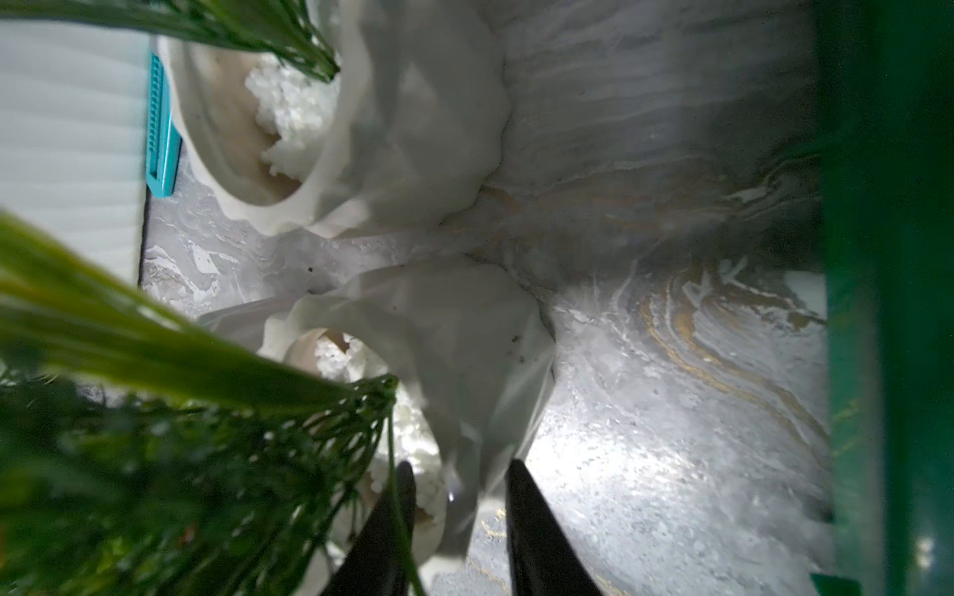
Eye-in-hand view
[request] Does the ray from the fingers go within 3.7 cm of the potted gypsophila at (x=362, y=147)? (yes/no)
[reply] no
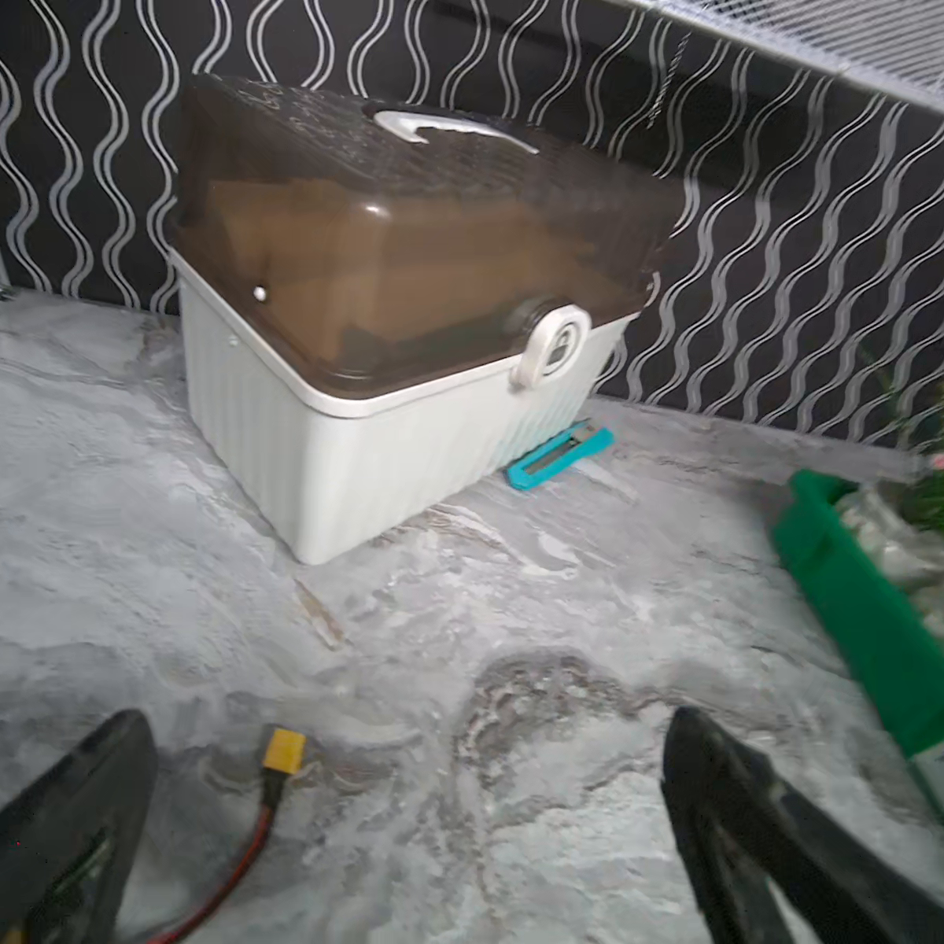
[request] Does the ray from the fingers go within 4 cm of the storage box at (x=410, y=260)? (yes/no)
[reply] no
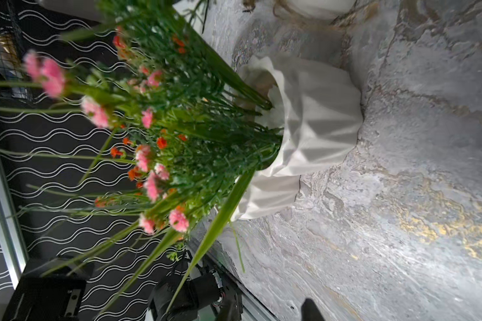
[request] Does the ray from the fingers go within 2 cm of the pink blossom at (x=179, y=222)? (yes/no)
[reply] no
